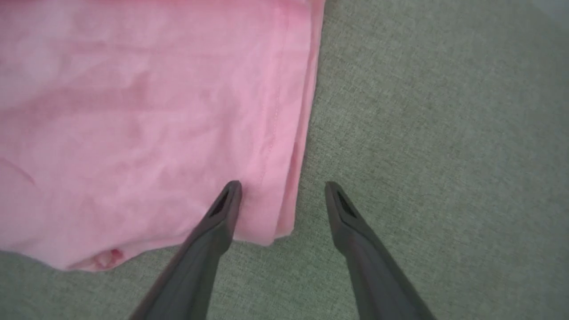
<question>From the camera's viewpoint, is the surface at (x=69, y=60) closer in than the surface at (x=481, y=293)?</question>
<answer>yes</answer>
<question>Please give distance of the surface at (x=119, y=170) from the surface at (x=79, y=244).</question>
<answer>about 3.9 centimetres</answer>
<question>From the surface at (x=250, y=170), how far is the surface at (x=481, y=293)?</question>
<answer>about 16.6 centimetres</answer>
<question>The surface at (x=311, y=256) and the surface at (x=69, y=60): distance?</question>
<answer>about 15.8 centimetres</answer>
